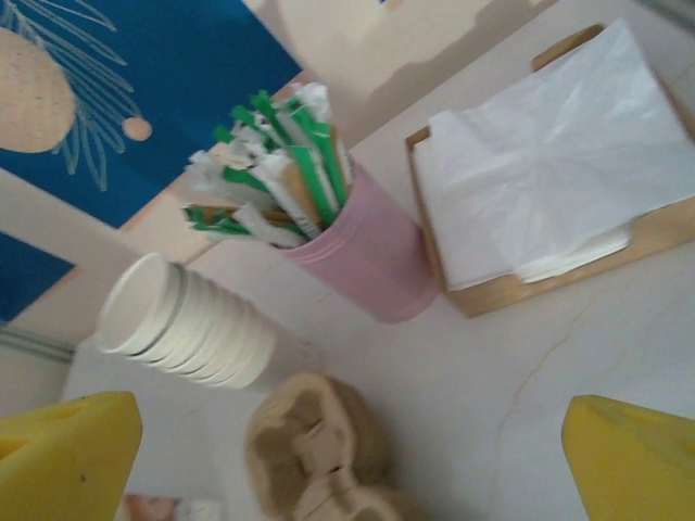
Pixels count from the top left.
Input: To list the cups at (179, 319) after the pink cup at (364, 255) when naming things across the image from one edge to the other, which edge, left or right, do you begin at?
Output: Right
Input: If the cups at (179, 319) and the pink cup at (364, 255) swapped places, which way would the cups at (179, 319) have to move across the image, right or left?
Output: Right
